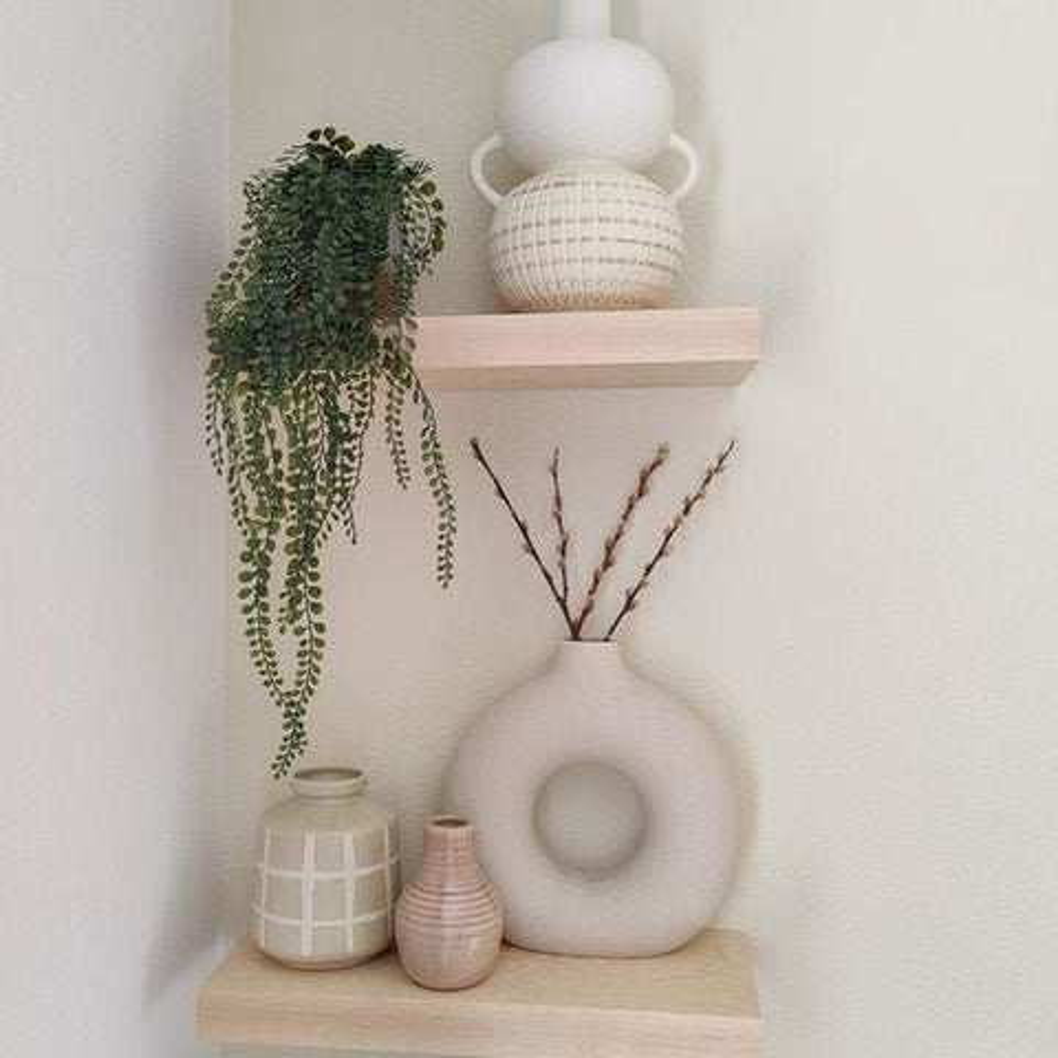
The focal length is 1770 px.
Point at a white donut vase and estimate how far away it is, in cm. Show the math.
Location: (662, 785)
Edges: (543, 675), (662, 953)
Size in pixels = sqrt((662 - 543)**2 + (953 - 675)**2) = 302 px
Physical size ~ 24.3 cm
Distance from the camera = focal length * physical size / size in pixels = 1770 * 24.3 / 302 = 142.4 cm
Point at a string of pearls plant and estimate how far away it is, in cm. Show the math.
Location: (318, 384)
Edges: (274, 772), (344, 137)
Size in pixels = sqrt((344 - 274)**2 + (772 - 137)**2) = 639 px
Physical size ~ 48.6 cm
Distance from the camera = focal length * physical size / size in pixels = 1770 * 48.6 / 639 = 134.6 cm
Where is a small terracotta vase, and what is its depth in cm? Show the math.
Location: (448, 911)
Edges: (448, 990), (450, 816)
Size in pixels = sqrt((450 - 448)**2 + (990 - 816)**2) = 174 px
Physical size ~ 13.3 cm
Distance from the camera = focal length * physical size / size in pixels = 1770 * 13.3 / 174 = 135.3 cm
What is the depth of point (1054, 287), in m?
1.45
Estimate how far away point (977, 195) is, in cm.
146.5
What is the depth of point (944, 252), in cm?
146.7
